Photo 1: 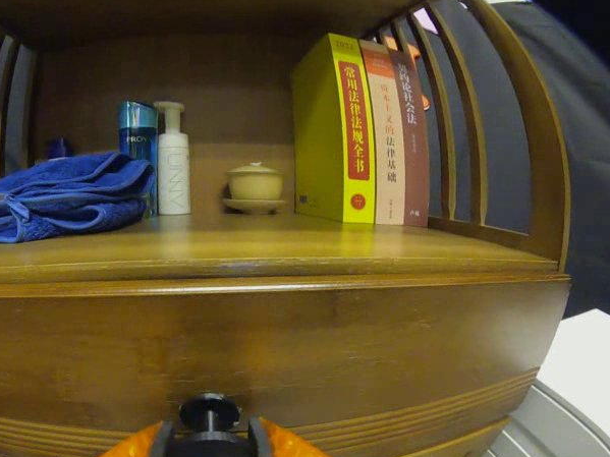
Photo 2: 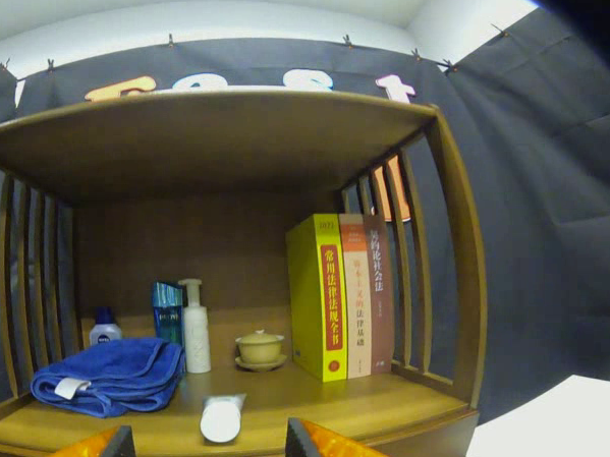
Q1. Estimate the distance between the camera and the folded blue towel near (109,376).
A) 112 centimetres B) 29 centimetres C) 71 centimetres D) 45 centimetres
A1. B)

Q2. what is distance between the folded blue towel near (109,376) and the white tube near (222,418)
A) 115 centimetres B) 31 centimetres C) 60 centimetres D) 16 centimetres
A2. D)

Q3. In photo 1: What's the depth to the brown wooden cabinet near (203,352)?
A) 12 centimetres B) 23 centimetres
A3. A)

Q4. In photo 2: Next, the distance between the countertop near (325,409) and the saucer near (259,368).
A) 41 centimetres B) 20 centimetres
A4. B)

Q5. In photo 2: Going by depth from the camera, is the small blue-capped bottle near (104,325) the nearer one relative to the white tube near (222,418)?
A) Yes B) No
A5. B)

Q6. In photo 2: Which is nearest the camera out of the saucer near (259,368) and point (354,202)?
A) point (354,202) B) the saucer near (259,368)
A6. B)

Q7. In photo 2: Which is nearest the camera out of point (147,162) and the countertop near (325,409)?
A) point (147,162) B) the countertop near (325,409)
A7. B)

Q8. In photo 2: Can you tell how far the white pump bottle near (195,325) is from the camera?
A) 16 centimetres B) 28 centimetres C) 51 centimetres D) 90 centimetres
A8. C)

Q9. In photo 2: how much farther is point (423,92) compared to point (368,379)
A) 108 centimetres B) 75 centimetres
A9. B)

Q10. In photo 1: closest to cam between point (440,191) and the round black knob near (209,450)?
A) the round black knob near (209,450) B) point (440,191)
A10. A)

